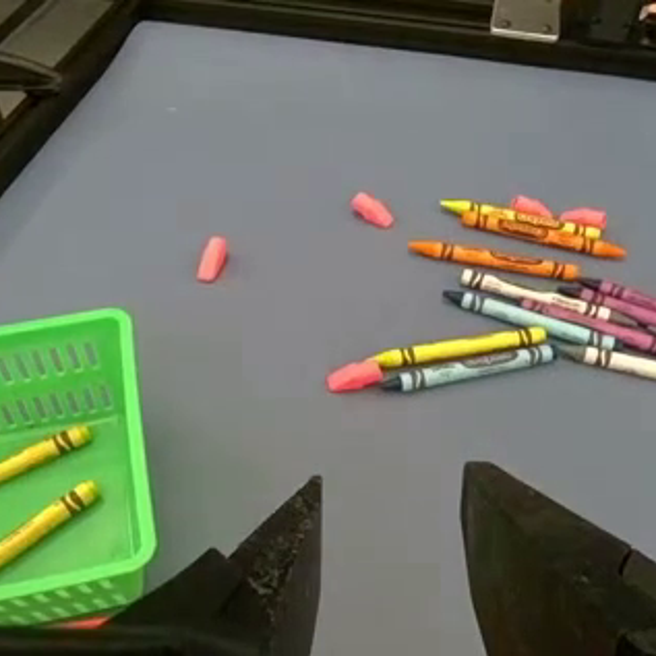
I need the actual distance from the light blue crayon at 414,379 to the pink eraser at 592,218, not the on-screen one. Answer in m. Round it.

0.16

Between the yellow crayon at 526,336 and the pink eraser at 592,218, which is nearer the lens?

yellow crayon

